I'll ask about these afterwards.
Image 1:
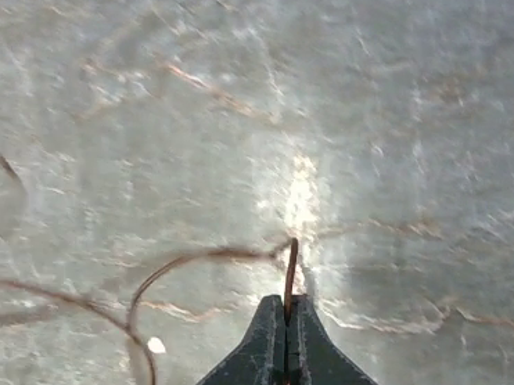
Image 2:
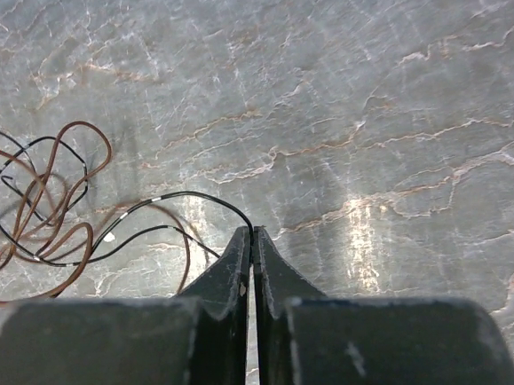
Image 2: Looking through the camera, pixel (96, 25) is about 20.6 cm away.
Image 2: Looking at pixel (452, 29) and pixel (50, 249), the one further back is pixel (50, 249).
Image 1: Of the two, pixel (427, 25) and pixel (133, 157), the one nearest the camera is pixel (427, 25).
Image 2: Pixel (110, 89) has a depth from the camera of 20.5 cm.
